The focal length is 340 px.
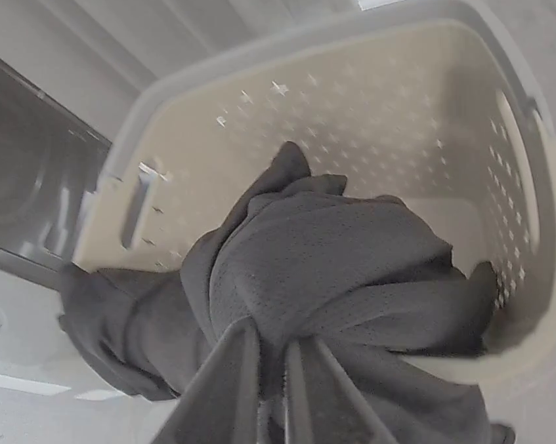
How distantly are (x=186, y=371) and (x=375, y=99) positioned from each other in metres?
0.285

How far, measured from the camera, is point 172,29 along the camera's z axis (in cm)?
63.8

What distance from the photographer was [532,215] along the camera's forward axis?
17.2 cm

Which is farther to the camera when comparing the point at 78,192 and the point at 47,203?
the point at 78,192

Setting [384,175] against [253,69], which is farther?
[384,175]

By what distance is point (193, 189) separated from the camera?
429mm

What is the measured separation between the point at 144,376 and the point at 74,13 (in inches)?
26.87

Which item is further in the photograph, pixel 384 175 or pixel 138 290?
pixel 384 175

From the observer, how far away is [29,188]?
19.77 inches

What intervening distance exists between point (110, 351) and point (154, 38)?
615mm

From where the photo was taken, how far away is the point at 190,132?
0.402 meters

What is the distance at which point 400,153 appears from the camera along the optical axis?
0.391 meters

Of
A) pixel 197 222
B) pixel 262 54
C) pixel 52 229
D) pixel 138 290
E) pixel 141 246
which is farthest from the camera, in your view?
pixel 52 229

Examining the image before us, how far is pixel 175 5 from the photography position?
0.613m

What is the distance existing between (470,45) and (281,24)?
578mm

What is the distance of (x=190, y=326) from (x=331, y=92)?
0.799 feet

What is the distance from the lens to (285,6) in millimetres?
665

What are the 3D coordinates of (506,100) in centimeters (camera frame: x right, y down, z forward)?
(15.7, -7.6, 19.5)

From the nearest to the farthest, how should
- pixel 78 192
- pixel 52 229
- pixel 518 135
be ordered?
pixel 518 135 → pixel 52 229 → pixel 78 192

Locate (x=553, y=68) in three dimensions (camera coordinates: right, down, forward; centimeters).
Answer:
(48.9, -24.0, 45.5)

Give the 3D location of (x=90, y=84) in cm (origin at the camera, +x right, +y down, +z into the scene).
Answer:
(-42.7, -29.2, 66.0)

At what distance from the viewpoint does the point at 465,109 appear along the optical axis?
281 mm
